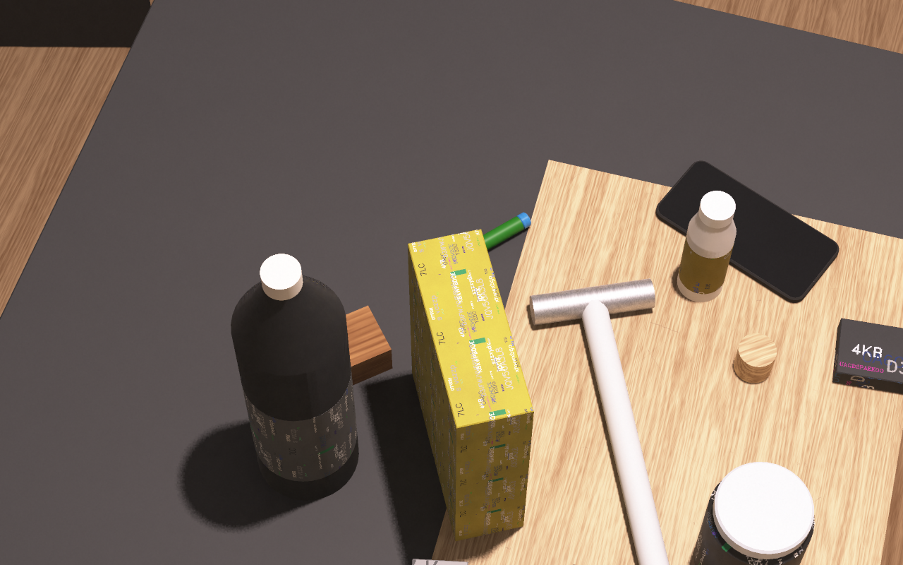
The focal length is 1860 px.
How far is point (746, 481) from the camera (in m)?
1.469
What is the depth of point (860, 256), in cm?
171.2
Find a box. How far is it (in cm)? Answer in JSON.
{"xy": [469, 384], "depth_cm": 139.7}
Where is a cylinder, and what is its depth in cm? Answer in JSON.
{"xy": [755, 358], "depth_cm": 162.4}
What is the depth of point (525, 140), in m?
1.778
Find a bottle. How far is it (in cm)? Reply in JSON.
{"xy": [297, 381], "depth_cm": 139.8}
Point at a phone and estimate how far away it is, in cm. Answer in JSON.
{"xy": [760, 232], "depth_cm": 171.5}
